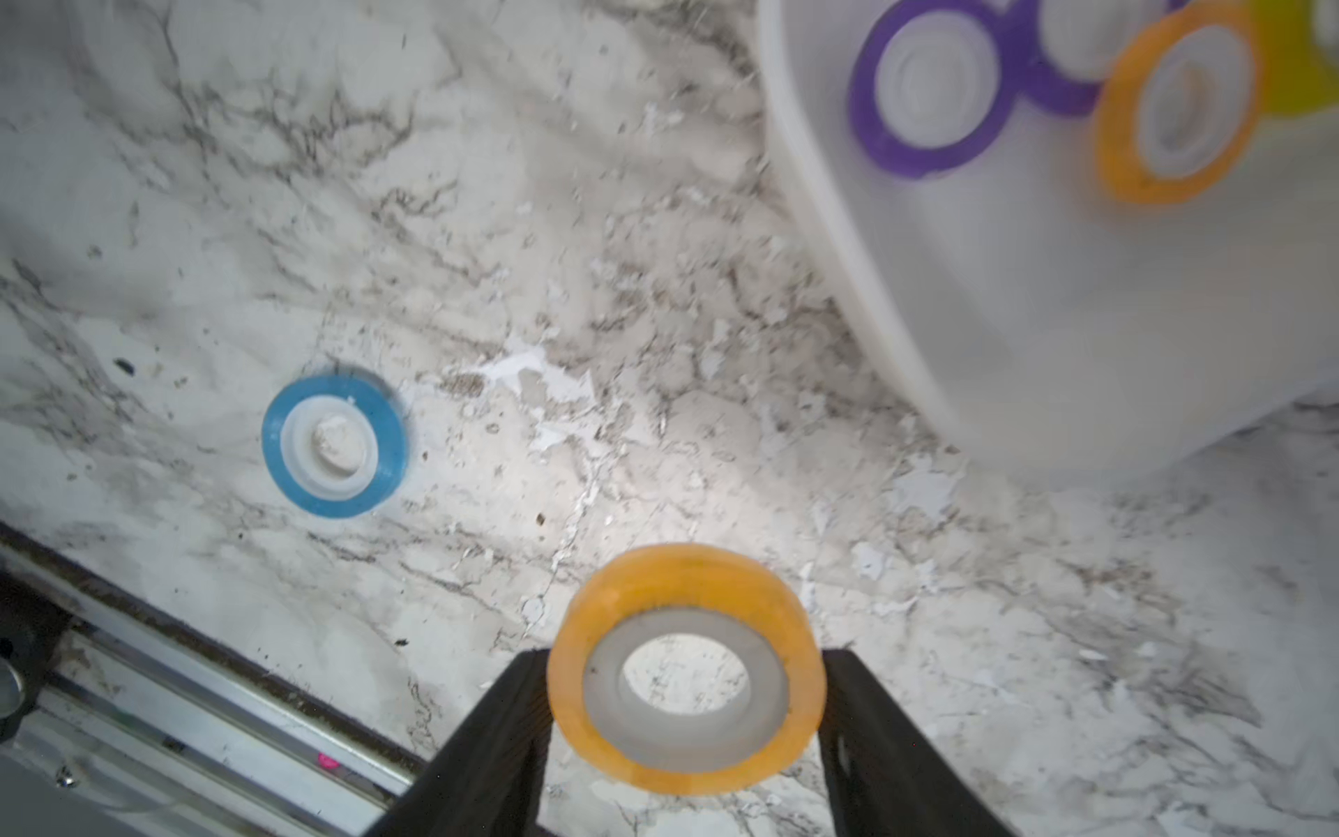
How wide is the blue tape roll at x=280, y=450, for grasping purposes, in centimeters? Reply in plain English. The real width of the blue tape roll at x=280, y=450 is roughly 5.6 cm.
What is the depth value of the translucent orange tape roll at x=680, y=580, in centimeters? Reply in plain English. Measured from the camera, the translucent orange tape roll at x=680, y=580 is 7.8 cm away.
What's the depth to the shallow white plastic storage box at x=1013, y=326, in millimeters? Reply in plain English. In camera coordinates, the shallow white plastic storage box at x=1013, y=326 has a depth of 173 mm.
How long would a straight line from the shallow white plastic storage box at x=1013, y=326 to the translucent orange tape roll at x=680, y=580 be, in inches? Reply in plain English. Measured in 3D, the distance from the shallow white plastic storage box at x=1013, y=326 to the translucent orange tape roll at x=680, y=580 is 6.6 in.
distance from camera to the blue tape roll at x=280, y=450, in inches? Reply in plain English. In camera coordinates, the blue tape roll at x=280, y=450 has a depth of 7.3 in.
